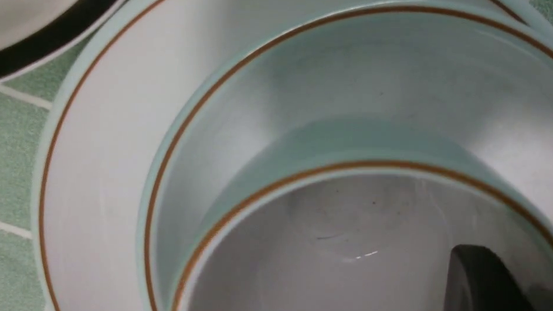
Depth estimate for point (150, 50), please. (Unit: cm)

15.3 centimetres

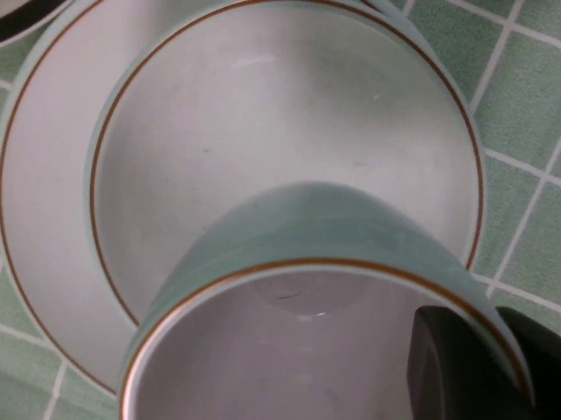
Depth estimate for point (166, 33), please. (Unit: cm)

18.9 centimetres

